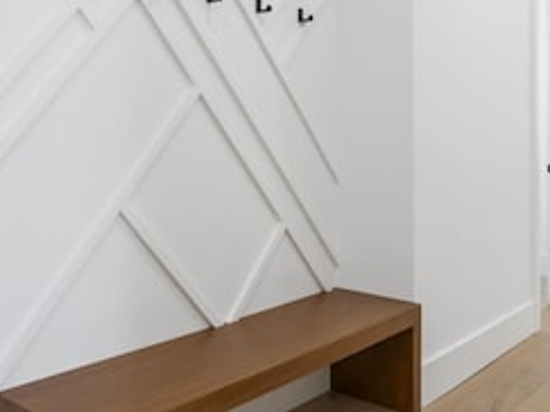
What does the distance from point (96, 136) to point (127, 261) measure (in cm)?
45

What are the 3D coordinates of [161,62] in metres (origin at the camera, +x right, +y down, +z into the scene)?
(-0.40, -0.51, 2.28)

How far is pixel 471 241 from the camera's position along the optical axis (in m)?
3.66

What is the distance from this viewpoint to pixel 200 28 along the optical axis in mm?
2396

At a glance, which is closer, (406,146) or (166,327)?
(166,327)

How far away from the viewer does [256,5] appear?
8.80ft

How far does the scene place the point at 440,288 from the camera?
3359mm

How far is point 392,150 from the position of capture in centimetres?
312

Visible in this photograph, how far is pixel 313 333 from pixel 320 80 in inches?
45.8

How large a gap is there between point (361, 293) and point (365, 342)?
0.52m

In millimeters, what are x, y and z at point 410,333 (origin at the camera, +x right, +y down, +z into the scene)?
(533, 518, 3043)

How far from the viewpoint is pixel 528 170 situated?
4321 millimetres

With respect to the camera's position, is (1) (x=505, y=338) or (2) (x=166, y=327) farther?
(1) (x=505, y=338)

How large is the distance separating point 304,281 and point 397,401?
0.62 m

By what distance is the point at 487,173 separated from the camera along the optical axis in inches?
150

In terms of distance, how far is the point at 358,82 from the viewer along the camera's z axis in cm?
319

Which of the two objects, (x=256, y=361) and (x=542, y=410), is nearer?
(x=256, y=361)

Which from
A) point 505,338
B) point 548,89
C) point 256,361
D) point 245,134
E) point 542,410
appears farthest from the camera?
point 548,89

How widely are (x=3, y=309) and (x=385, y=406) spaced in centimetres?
187

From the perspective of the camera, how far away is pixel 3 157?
178cm

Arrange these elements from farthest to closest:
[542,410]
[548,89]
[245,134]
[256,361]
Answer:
[548,89] > [542,410] > [245,134] > [256,361]

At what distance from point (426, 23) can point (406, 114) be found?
1.43ft

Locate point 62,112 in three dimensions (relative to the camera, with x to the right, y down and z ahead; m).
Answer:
(-0.65, -0.29, 1.94)
